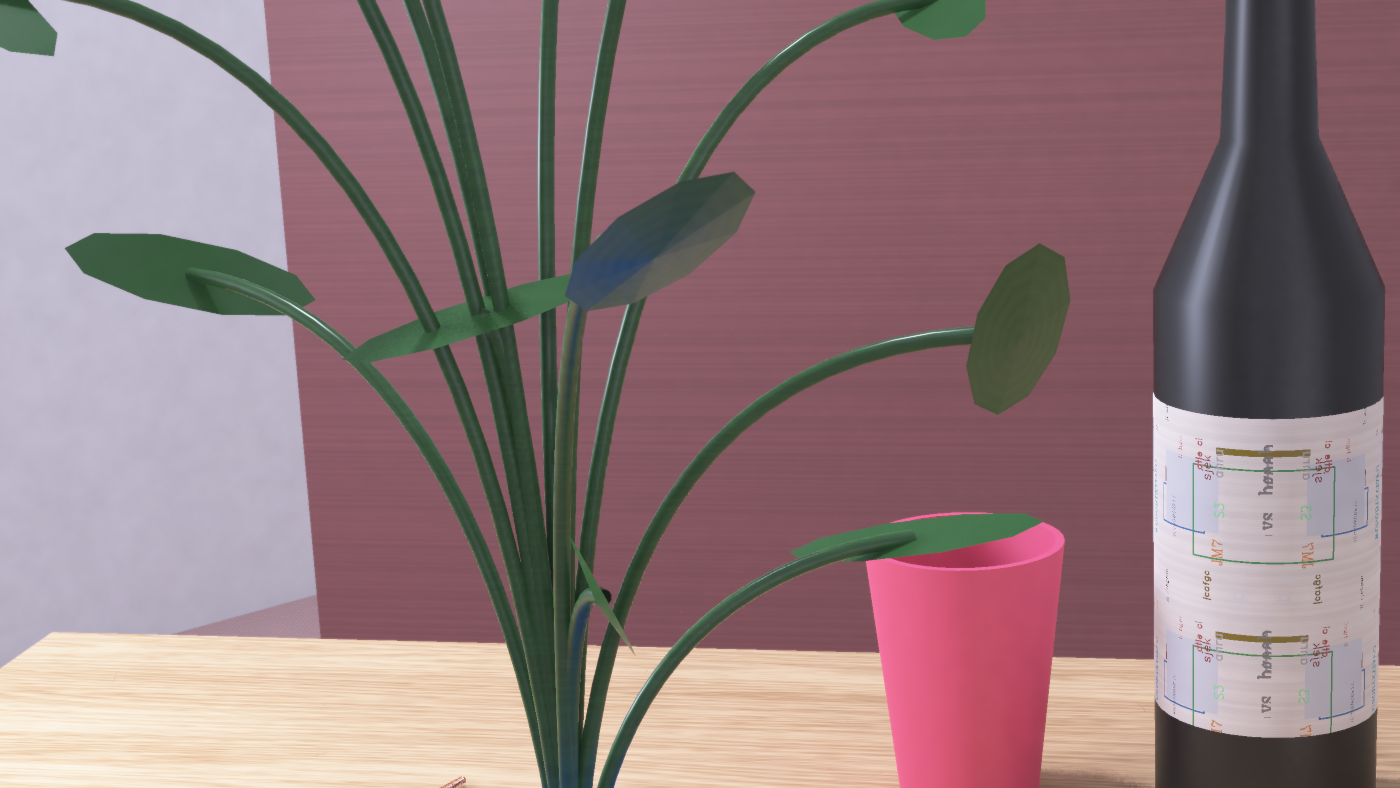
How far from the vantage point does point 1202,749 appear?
2.611 ft

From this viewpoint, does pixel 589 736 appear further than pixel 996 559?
No

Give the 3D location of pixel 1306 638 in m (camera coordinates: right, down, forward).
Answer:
(0.201, 0.081, 0.775)

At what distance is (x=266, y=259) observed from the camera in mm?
3892

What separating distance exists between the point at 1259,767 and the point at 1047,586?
0.093 metres

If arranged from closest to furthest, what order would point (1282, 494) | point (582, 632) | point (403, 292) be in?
point (582, 632) < point (1282, 494) < point (403, 292)

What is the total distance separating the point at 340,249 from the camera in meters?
1.381

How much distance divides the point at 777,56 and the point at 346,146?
853 millimetres

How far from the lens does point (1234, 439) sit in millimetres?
764

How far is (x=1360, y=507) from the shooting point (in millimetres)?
773

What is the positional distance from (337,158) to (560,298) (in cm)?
5.9

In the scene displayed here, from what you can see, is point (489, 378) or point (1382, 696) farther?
point (1382, 696)

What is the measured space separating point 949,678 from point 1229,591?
0.101m

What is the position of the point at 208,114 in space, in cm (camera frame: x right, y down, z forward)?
(-79.6, -45.3, 378.4)

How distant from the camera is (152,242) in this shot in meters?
0.627

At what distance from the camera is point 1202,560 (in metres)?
0.780

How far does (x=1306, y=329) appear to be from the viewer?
0.751 m
